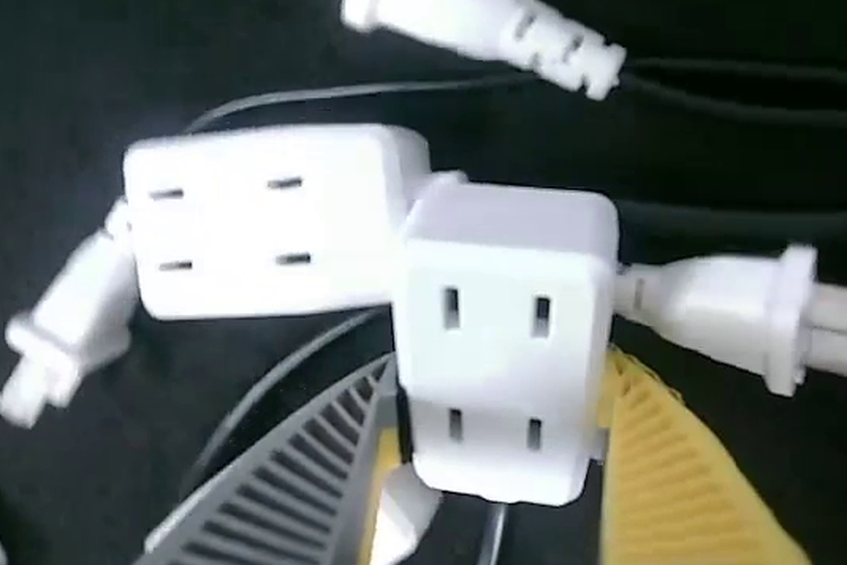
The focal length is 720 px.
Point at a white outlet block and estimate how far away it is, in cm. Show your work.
Position in the image: (266, 220)
Edges: (275, 127), (282, 313)
Size in pixels = √((282 - 275)² + (313 - 127)²) = 186 px
True size ≈ 3.0 cm
Depth = focal length · true size / size in pixels = 720 · 3.0 / 186 = 11.6 cm
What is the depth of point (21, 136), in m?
0.143
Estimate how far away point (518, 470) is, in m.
0.112
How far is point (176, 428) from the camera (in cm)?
14.8
